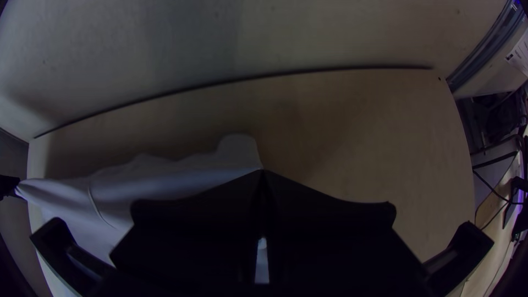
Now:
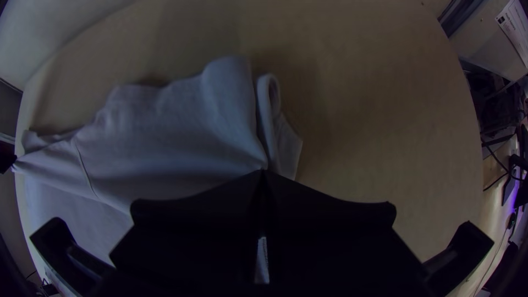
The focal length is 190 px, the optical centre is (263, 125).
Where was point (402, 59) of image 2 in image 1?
[412, 183]
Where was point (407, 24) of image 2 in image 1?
[424, 127]
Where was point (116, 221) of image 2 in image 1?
out of view
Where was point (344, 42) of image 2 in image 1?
[361, 186]
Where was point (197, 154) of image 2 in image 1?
out of view
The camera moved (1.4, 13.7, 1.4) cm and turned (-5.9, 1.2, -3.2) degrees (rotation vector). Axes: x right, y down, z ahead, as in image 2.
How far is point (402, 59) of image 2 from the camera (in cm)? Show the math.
Same point in image 1: (412, 183)
Lens distortion: too large to triangulate
Depth by eye ≈ 16.3 cm
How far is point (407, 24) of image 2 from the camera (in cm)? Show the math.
Same point in image 1: (424, 127)
Lens distortion: too large to triangulate
Depth by eye ≈ 17.7 cm
